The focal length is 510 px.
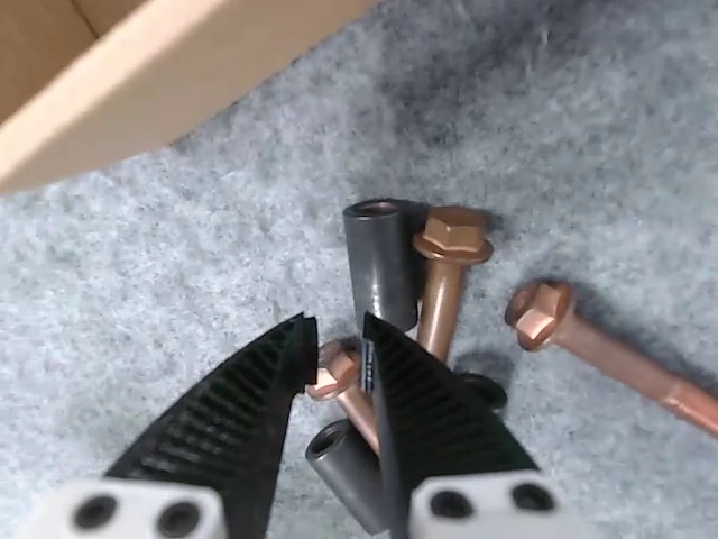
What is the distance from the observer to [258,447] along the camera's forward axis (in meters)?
0.092

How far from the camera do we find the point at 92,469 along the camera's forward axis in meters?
0.193

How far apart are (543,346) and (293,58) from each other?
0.090 m

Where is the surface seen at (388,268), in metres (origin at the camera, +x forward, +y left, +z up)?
(0.127, -0.009, -0.001)

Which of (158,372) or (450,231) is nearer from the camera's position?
(450,231)

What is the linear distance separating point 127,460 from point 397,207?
0.262 feet

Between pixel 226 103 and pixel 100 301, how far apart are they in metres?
0.078

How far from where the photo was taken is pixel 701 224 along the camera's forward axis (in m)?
0.118

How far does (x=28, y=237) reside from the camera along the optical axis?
155 millimetres

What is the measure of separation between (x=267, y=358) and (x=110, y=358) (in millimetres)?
86

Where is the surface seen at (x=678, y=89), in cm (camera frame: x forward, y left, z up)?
(10.8, -6.9, 3.7)

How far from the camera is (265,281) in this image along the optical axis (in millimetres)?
147

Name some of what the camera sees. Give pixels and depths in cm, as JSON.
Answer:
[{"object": "copper bolt", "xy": [334, 381], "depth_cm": 13.9}, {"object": "dark sleeve", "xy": [380, 264], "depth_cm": 12.6}]

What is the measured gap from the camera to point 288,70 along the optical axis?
12.2 cm

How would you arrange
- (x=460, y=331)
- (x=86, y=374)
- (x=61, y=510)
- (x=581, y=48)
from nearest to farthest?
(x=61, y=510) < (x=581, y=48) < (x=460, y=331) < (x=86, y=374)

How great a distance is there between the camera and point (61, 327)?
16.7 cm

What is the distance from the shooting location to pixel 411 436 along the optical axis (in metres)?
0.091

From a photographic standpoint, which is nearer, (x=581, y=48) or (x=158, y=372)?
(x=581, y=48)
